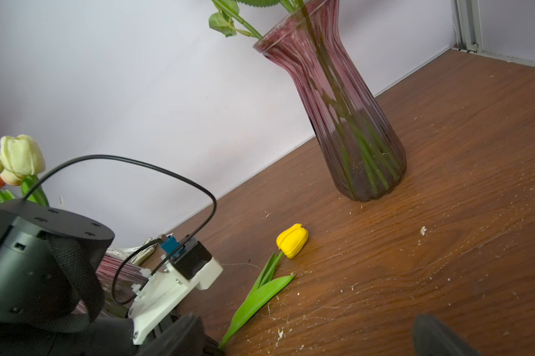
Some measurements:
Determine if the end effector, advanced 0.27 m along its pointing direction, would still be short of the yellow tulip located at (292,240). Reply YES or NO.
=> NO.
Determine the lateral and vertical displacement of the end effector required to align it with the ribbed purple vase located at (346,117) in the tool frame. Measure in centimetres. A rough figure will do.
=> right by 5 / up by 5
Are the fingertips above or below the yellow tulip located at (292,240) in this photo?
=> Below.
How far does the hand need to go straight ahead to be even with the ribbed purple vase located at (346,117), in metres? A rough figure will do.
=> 0.20
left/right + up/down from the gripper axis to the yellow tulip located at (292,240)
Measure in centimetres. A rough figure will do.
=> left by 1 / down by 10
